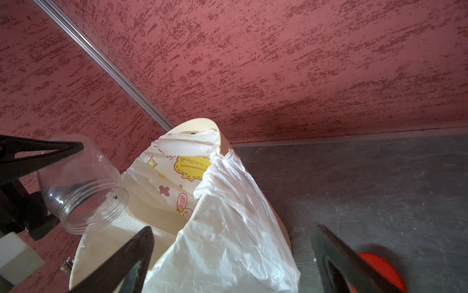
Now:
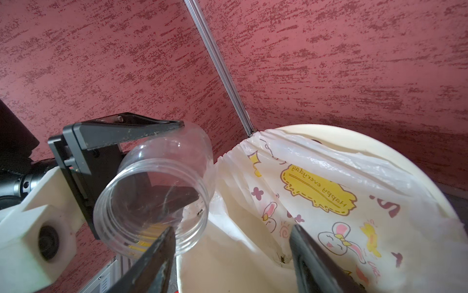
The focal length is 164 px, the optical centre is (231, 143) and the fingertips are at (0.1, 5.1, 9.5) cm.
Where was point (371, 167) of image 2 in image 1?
[210, 137]
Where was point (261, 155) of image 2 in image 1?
[156, 158]
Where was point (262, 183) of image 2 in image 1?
[167, 181]
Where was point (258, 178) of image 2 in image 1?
[163, 178]
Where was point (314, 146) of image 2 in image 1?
[184, 136]
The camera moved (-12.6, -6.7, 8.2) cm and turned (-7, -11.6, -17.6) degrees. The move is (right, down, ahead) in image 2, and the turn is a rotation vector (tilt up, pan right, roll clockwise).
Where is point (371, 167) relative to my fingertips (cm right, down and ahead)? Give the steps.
In image 1: (210, 137)
Lens distortion: small
With the camera's turn undone = (210, 137) rotated by (7, 11.6, 17.6) degrees = (249, 116)
Disparity in x = 249 - 371 = -122 px
Pixels from centre = 249 - 231 = 18 px
Depth = (focal length · move right - pixels from centre · move ahead) / disparity = (164 · (-12.6) - 18 · 8.2) / (-122) = (-2066.4 - 147.6) / (-122) = -2214 / (-122) = 18.1 cm
Right of the camera ≈ 15.5 cm
Down from the camera ≈ 2.5 cm
Offset = (right, down, depth) - fingertips = (15.5, 2.5, 18.1) - (0.1, 5.1, 9.5) = (15.4, -2.6, 8.6) cm
If I closed now, would that point be between the fingertips? no
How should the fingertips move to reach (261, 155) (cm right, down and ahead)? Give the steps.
In image 1: (156, 158)
Lens distortion: small
With the camera's turn undone = (156, 158) rotated by (7, 11.6, 17.6) degrees = (195, 121)
Disparity in x = 195 - 261 = -66 px
Pixels from centre = 195 - 231 = -36 px
Depth = (focal length · move right - pixels from centre · move ahead) / disparity = (164 · (-12.6) - (-36) · 8.2) / (-66) = (-2066.4 - (-295.2)) / (-66) = -1771.2 / (-66) = 26.8 cm
Right of the camera ≈ 5.1 cm
Down from the camera ≈ 1.9 cm
Offset = (right, down, depth) - fingertips = (5.1, 1.9, 26.8) - (0.1, 5.1, 9.5) = (5.0, -3.2, 17.3) cm
If I closed now, would that point be between the fingertips? no
